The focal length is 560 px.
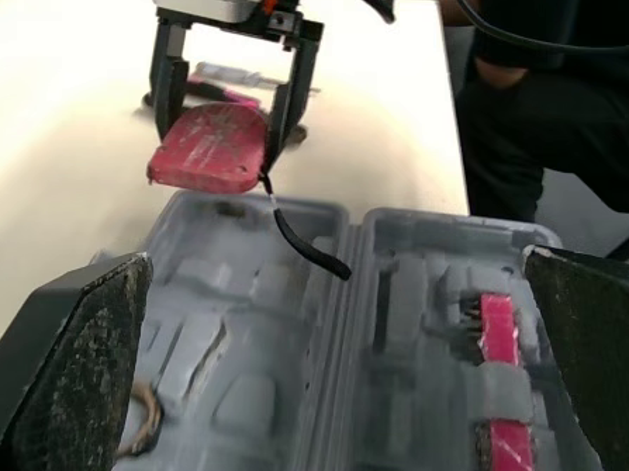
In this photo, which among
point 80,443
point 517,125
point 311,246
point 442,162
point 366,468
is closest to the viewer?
point 80,443

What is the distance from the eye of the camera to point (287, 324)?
11.39 inches

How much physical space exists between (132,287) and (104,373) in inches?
0.68

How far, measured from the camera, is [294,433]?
0.241 m

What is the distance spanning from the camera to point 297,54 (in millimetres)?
275

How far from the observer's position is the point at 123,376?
0.085 meters

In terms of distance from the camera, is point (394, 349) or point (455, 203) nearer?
point (394, 349)

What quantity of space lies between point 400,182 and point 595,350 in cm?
32.1

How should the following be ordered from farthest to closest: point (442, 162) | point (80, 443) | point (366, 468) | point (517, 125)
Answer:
point (517, 125) > point (442, 162) > point (366, 468) > point (80, 443)

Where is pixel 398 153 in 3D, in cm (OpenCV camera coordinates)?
(6.5, -6.3, 43.0)

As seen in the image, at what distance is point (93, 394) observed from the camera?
7.3 centimetres

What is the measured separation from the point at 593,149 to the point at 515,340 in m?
0.706

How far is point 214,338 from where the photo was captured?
0.919 feet

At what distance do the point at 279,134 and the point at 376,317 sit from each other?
108 mm

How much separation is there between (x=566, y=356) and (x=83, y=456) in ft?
0.244

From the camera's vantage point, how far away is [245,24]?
254mm

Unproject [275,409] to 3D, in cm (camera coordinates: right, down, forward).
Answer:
(-1.7, 7.8, 25.2)

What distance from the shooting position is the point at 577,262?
0.089 meters

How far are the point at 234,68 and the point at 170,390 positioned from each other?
0.363m

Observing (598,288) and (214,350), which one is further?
(214,350)

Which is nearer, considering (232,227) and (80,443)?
(80,443)

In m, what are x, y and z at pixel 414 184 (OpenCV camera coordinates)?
(0.071, -0.036, 0.398)

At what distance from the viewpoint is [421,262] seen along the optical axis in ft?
1.068
